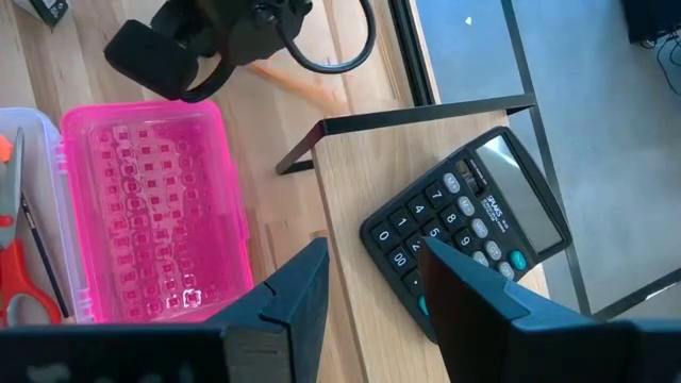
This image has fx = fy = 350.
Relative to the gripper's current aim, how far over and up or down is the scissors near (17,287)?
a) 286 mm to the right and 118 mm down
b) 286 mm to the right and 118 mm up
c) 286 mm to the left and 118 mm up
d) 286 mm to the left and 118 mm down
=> d
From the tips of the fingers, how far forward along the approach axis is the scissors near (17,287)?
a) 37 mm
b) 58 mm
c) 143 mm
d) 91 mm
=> c
